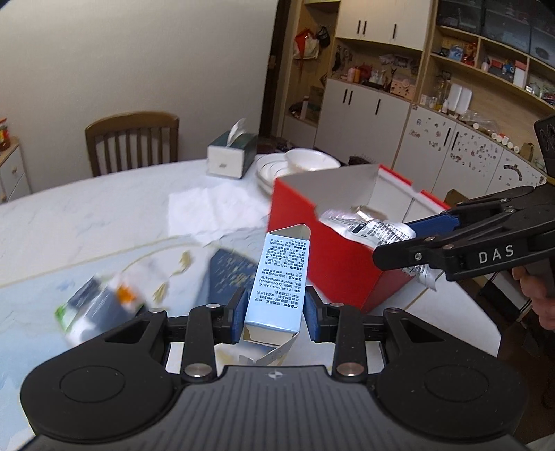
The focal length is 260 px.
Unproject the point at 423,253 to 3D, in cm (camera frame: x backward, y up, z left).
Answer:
(-13.9, -1.4, -9.0)

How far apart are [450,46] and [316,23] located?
173.6cm

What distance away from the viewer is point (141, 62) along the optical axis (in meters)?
0.851

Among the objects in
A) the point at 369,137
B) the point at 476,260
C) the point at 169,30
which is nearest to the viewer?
the point at 476,260

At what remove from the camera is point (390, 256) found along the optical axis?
163 millimetres

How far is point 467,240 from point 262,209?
409 mm

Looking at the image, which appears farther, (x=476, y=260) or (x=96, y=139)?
(x=96, y=139)

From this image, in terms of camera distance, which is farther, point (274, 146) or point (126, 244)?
point (274, 146)

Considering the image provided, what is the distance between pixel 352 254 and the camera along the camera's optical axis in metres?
0.282

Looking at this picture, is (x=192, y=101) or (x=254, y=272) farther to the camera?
(x=192, y=101)

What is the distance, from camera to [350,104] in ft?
7.106

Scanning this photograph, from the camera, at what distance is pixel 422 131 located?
5.440 ft

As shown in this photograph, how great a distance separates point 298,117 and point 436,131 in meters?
1.684

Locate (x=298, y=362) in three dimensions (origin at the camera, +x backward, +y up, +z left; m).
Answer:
(-0.259, -0.145, -0.026)

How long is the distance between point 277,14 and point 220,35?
2126 millimetres

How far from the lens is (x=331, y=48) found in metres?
2.157

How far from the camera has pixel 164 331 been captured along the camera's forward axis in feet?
0.281

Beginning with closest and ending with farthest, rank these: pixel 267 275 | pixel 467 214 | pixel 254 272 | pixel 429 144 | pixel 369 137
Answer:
pixel 267 275, pixel 467 214, pixel 254 272, pixel 429 144, pixel 369 137

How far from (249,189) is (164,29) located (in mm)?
940

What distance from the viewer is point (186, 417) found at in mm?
42

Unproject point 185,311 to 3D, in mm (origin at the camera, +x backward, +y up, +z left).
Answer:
(-291, -98, 109)

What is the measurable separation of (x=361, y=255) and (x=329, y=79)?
2593 mm

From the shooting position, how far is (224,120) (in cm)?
125.8
